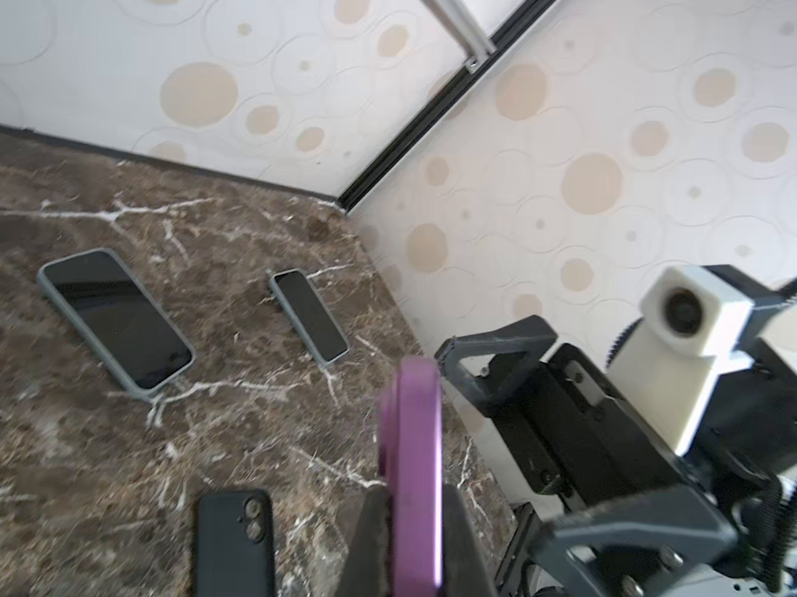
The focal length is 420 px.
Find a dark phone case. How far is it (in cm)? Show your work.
Location: (235, 560)
Edge pixels: (195, 565), (274, 565)
Apparent span = 274 - 195 = 79 px
Physical span ≈ 7.2 cm
Distance from the camera = focal length * physical span / apparent span = 420 * 7.2 / 79 = 38.3 cm
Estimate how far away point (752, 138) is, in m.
0.644
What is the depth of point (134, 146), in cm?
59.5
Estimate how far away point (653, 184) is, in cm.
71.4
